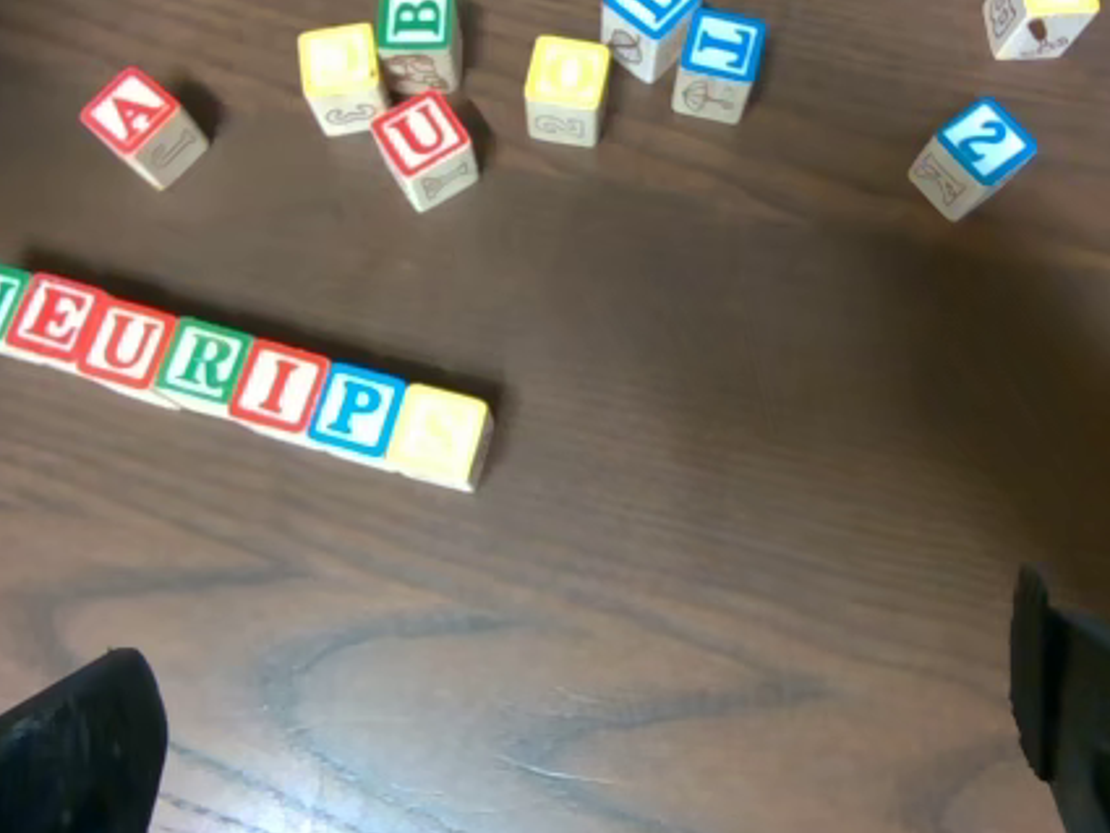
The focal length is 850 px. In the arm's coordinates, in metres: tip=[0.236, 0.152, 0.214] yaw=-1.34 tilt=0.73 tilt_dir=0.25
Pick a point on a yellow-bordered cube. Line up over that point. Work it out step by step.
Yellow-bordered cube: pixel (568, 61)
Spot straight below the gripper: (579, 676)
Offset right in the picture ≈ -0.005 m
Offset up in the picture ≈ 0.229 m
Picture right, in the arm's axes = (cos(yaw), sin(yaw)) = (cos(-1.34), sin(-1.34)) = (0.229, -0.973)
Picture up, in the arm's axes = (-sin(yaw), cos(yaw)) = (0.973, 0.229)
Move = offset right × picture right + offset up × picture up = -0.005 × (0.229, -0.973) + 0.229 × (0.973, 0.229) = (0.222, 0.057) m
Goal = tip + move = (0.236, 0.152) + (0.222, 0.057) = (0.458, 0.209) m
Length of the move = √(0.222² + 0.057²) = 0.229 m
Lined up already (within 0.02 m)? 0.229 ≥ 0.02, so no
